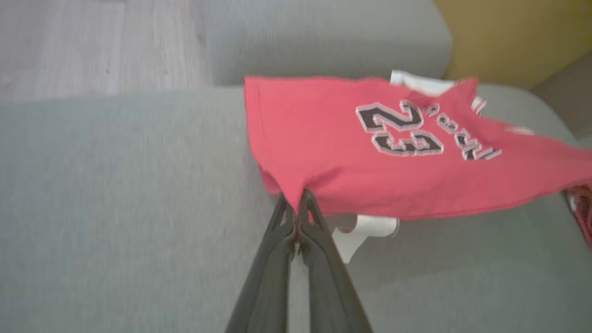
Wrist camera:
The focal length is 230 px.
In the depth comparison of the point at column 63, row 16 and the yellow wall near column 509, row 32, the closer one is the yellow wall near column 509, row 32.
